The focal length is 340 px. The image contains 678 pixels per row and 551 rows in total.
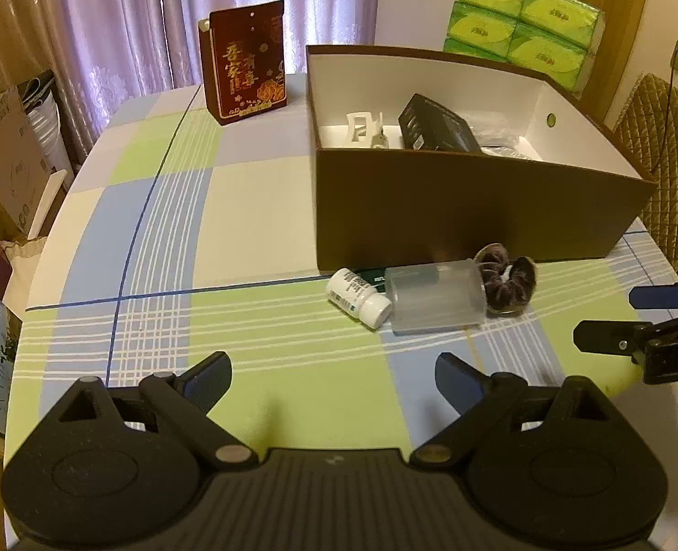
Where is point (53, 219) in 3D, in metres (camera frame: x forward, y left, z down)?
(0.857, 0.978, -0.192)

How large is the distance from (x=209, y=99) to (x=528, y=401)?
0.51m

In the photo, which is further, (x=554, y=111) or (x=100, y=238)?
(x=554, y=111)

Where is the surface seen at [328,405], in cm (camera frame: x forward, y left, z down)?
(22.3, 0.7, 8.9)

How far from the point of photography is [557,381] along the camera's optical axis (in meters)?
0.23

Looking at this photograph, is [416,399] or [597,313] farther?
[597,313]

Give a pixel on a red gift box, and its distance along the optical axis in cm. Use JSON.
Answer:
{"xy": [247, 64], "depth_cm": 37.1}

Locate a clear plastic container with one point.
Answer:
[436, 298]

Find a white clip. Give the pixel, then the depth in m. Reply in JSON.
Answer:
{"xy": [360, 129], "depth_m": 0.377}

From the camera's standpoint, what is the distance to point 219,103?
1.313 feet

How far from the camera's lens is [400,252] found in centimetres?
27.3

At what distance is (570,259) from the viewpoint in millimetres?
314

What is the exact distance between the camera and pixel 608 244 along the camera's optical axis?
29.7cm

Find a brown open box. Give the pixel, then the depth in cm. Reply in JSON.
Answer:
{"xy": [452, 209], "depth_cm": 23.8}

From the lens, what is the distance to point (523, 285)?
0.821 feet

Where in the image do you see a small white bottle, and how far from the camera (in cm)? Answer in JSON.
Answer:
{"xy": [358, 298], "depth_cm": 25.2}

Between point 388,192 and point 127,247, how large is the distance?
257 mm

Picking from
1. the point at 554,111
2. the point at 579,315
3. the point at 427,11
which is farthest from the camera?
the point at 427,11

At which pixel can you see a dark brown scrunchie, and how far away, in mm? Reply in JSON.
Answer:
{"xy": [509, 285], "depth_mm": 251}

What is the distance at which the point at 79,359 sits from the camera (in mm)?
222

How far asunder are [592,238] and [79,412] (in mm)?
406

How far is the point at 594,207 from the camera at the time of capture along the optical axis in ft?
0.80

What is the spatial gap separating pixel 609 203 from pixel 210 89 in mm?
501
